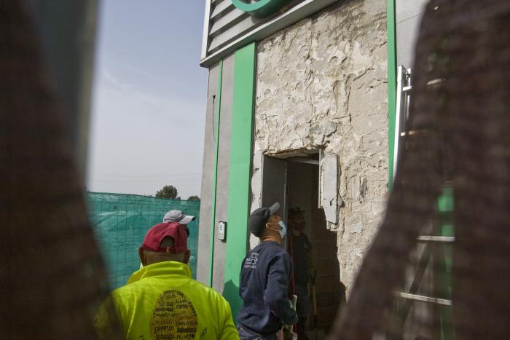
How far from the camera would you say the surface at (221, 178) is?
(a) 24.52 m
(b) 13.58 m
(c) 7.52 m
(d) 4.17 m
(d) 4.17 m
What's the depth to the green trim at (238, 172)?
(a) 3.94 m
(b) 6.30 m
(a) 3.94 m
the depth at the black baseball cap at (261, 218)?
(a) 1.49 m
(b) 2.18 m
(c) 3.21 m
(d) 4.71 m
(c) 3.21 m
